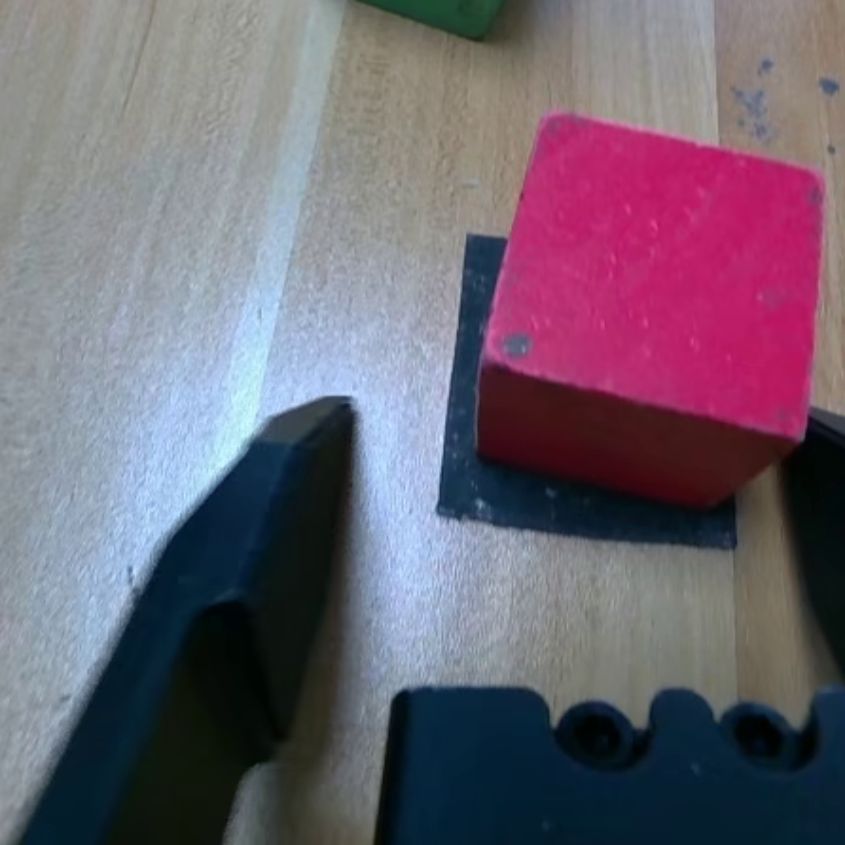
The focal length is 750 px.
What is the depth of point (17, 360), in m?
0.129
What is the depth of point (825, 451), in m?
0.115
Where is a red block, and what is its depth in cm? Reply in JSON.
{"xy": [648, 347], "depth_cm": 9.8}
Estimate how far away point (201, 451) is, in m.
0.125
